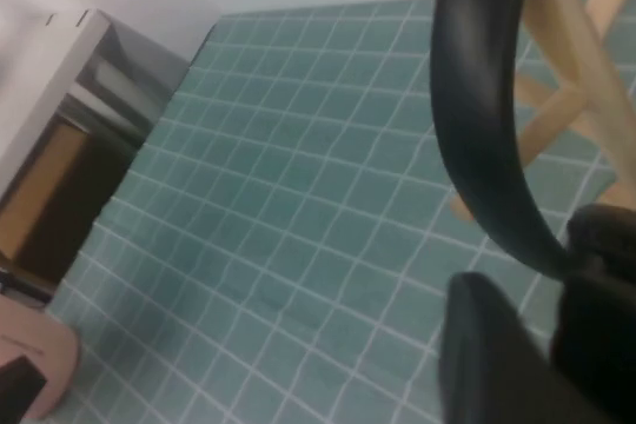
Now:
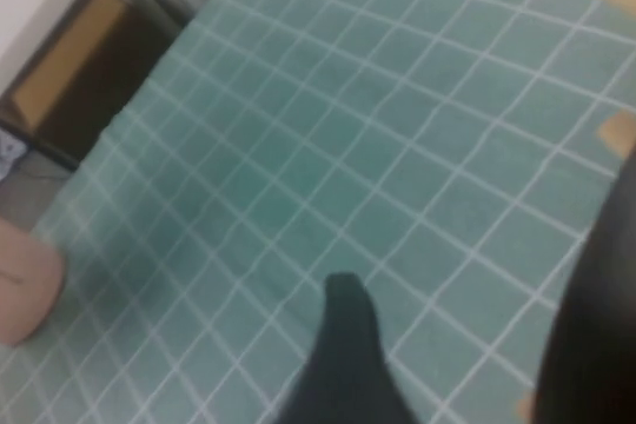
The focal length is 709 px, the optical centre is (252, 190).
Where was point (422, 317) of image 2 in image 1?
[397, 288]
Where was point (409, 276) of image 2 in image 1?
[381, 261]
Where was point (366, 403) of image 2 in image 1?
on the gripper
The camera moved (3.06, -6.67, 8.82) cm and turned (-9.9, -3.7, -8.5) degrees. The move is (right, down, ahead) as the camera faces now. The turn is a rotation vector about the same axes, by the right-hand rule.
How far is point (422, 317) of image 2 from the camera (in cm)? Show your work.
In image 1: (397, 288)
Lens distortion: small
Corrected for the turn = (397, 288) rotated by (9.9, 3.7, 8.5) degrees = (436, 190)
Disparity in y = 190 - 317 = -127 px
Pixels from centre = 190 - 190 = 0 px
Depth = (focal length * move down - pixels from centre * move ahead) / disparity = (709 * (-6.67) - 0 * 8.82) / (-127) = (-4729.03 - 0) / (-127) = -4729.03 / (-127) = 37.2 cm
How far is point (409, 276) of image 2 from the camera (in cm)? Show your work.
In image 1: (381, 261)
Lens distortion: small
Corrected for the turn = (381, 261) rotated by (9.9, 3.7, 8.5) degrees = (425, 161)
Disparity in y = 161 - 276 = -115 px
Pixels from centre = 161 - 190 = -29 px
Depth = (focal length * move down - pixels from centre * move ahead) / disparity = (709 * (-6.67) - (-29) * 8.82) / (-115) = (-4729.03 - (-255.78)) / (-115) = -4473.25 / (-115) = 38.9 cm
